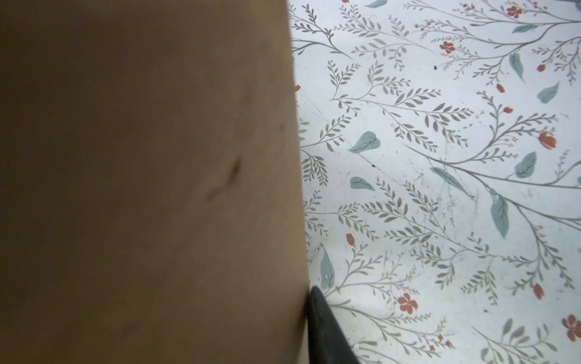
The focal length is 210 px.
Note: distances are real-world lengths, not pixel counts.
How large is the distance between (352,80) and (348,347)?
222mm

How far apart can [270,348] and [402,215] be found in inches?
6.72

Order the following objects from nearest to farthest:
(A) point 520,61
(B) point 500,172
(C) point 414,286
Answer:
(C) point 414,286 → (B) point 500,172 → (A) point 520,61

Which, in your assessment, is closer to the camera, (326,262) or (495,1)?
(326,262)

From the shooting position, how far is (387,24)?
23.9 cm

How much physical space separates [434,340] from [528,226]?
0.409 ft

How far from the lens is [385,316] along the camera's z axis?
0.586 feet

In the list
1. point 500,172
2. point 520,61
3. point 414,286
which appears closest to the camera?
point 414,286

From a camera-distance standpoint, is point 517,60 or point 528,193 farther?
point 517,60

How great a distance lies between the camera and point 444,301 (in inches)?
7.12

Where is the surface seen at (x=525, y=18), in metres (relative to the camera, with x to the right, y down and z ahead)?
(0.261, -0.169, 0.240)

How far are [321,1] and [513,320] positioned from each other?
338 millimetres

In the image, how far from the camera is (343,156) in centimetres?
20.7

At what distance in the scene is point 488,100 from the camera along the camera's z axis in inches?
8.62

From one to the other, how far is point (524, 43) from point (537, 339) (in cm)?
26.7

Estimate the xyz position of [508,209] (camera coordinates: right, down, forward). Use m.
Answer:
(0.194, 0.023, 0.196)

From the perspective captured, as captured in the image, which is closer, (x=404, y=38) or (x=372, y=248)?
(x=372, y=248)

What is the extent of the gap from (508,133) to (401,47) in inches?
5.19

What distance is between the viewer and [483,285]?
183mm

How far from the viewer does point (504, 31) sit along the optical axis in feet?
0.775

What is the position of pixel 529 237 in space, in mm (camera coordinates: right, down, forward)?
(207, 44, 191)

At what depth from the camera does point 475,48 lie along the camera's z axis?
9.14 inches

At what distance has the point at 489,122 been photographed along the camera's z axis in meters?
0.214
